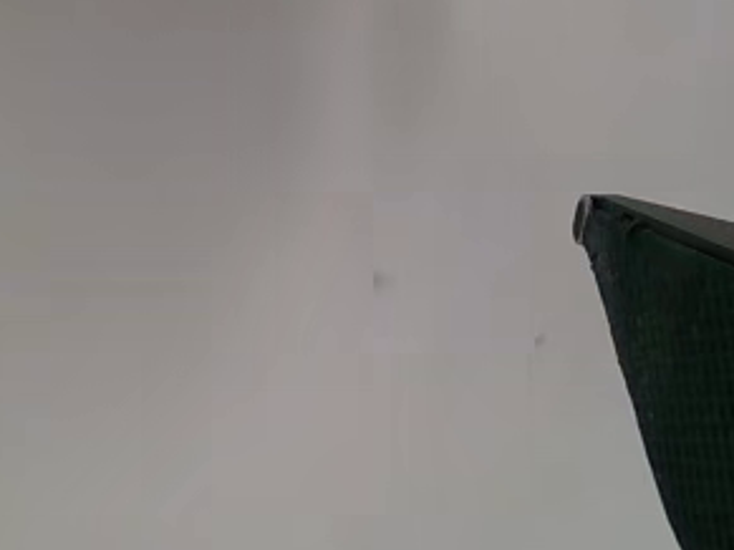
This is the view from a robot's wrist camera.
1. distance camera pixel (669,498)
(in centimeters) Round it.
Around 9 centimeters.
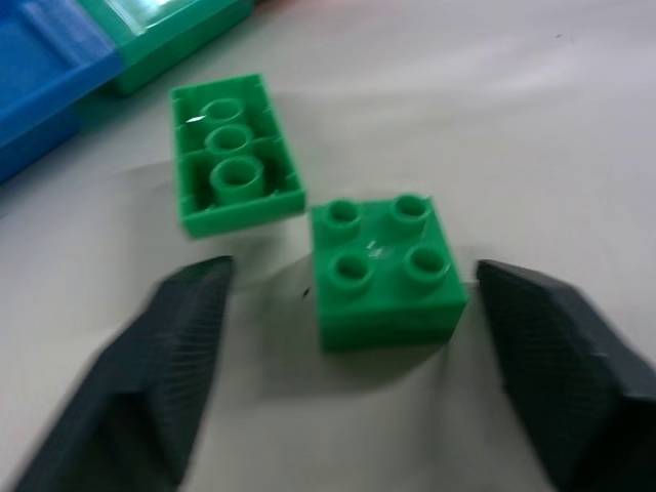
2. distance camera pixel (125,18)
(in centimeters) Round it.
Around 14 centimeters.
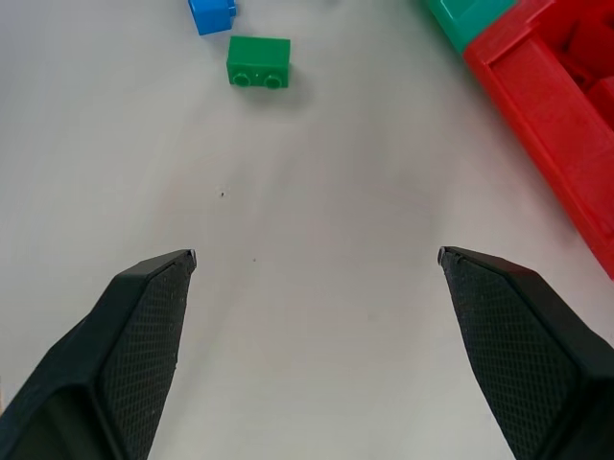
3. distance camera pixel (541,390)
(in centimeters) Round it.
Around 6 centimeters.
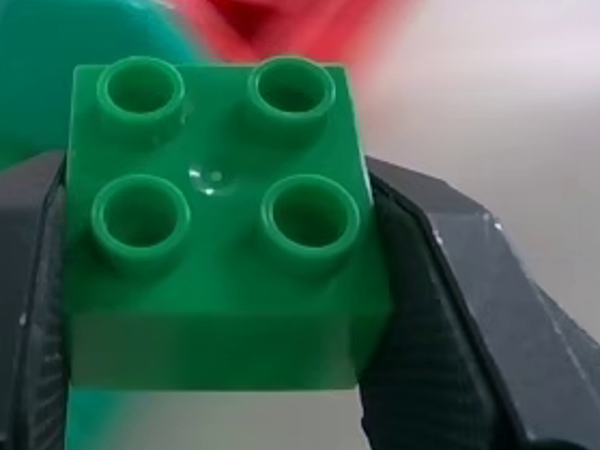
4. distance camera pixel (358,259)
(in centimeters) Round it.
Around 8 centimeters.
